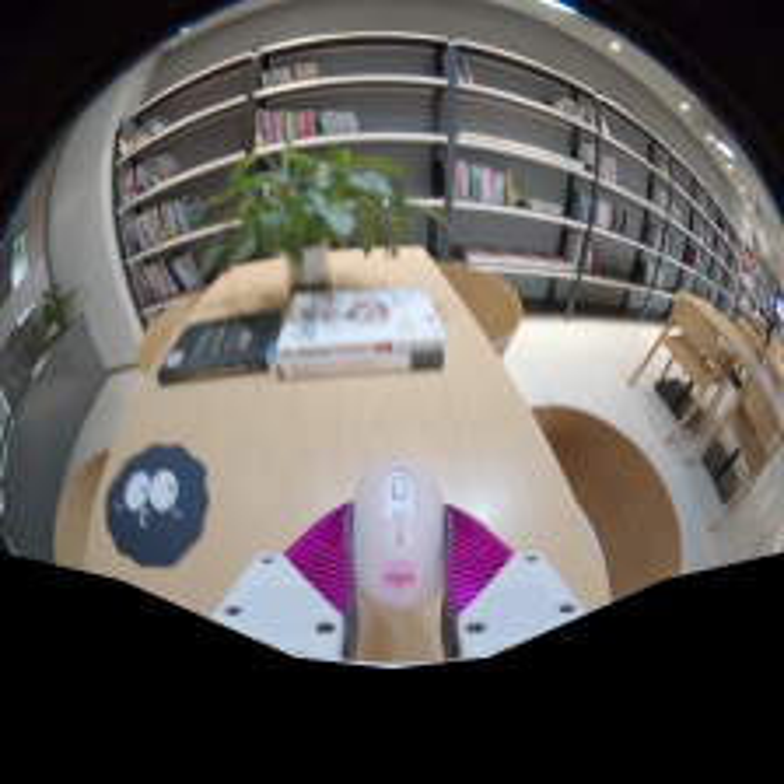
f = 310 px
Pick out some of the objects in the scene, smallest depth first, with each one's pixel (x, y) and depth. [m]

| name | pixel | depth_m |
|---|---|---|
| wooden table | [281, 456] | 0.368 |
| green potted plant | [295, 208] | 0.449 |
| black book | [246, 344] | 0.502 |
| white book | [379, 320] | 0.513 |
| wooden chair | [166, 327] | 0.741 |
| wooden chair | [488, 299] | 0.840 |
| white book | [187, 267] | 1.658 |
| white book | [477, 257] | 1.810 |

